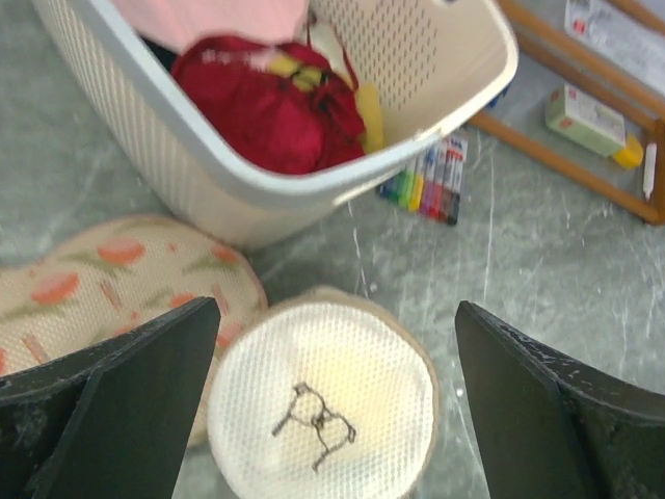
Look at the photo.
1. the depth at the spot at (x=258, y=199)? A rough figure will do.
10 in.
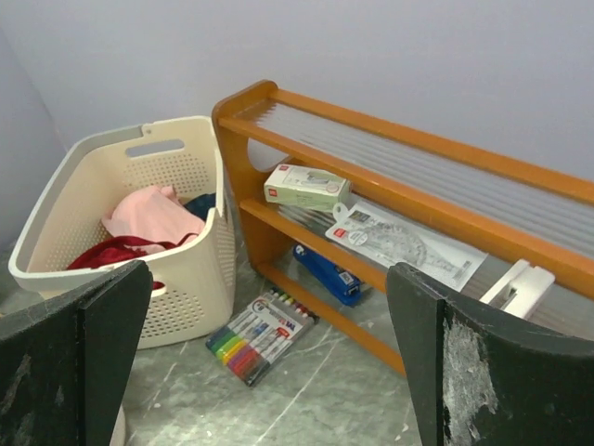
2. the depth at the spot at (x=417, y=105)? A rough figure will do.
25 in.
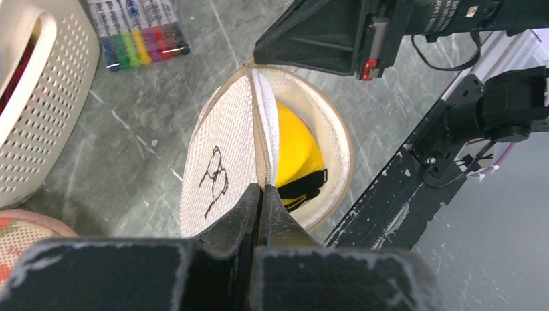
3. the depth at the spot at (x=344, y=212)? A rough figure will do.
16 in.
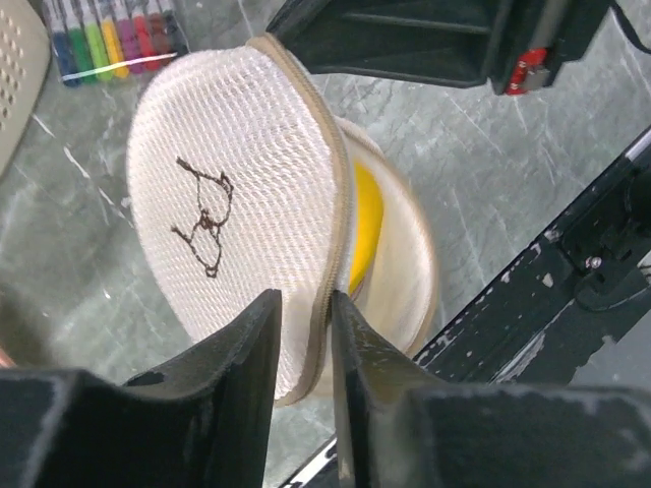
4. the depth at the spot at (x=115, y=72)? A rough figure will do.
14 in.
